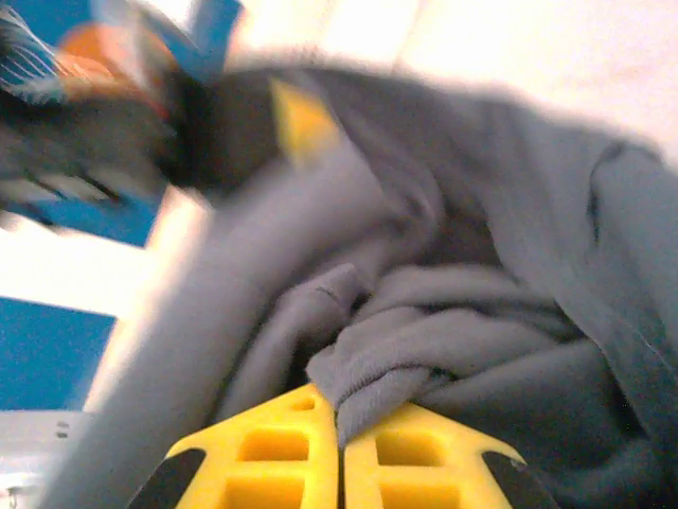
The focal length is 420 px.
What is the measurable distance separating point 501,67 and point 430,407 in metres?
0.38

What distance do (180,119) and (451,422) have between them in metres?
0.20

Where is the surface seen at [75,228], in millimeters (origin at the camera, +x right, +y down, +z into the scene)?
(-383, -38, 606)

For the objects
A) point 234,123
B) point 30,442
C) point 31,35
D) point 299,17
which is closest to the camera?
point 234,123

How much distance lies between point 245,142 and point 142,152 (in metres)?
0.05

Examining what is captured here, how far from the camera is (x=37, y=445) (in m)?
0.37

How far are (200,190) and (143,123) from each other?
0.04 m

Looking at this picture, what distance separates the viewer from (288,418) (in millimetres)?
74

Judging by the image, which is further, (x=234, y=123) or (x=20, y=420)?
(x=20, y=420)

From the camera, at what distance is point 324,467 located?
6.0 cm

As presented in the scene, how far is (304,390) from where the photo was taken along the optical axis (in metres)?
0.09

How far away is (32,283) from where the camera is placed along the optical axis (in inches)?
23.64

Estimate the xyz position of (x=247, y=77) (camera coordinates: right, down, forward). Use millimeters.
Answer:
(-45, -88, 206)

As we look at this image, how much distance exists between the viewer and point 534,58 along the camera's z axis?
0.35m

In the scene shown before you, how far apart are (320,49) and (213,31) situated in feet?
0.53

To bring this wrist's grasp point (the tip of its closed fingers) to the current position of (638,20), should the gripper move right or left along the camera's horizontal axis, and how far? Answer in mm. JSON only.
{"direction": "right", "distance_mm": 215}

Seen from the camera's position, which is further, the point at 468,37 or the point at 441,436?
the point at 468,37

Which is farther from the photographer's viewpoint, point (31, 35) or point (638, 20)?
point (31, 35)

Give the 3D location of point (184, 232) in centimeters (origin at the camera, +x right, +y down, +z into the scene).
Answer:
(-25.3, -3.6, 69.1)

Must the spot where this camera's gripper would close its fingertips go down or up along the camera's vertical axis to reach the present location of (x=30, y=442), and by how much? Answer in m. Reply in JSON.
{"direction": "down", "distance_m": 0.136}

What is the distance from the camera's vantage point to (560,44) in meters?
0.34

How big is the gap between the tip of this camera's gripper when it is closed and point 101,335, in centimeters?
71.2

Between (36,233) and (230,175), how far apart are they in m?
0.52

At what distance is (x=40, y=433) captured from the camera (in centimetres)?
38.3

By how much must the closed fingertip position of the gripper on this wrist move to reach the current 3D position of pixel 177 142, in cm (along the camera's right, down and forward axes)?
(-8.2, -9.0, 11.7)

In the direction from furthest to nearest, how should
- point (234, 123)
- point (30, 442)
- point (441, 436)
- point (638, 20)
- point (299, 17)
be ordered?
1. point (299, 17)
2. point (30, 442)
3. point (638, 20)
4. point (234, 123)
5. point (441, 436)

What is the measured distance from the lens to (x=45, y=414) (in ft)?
1.31
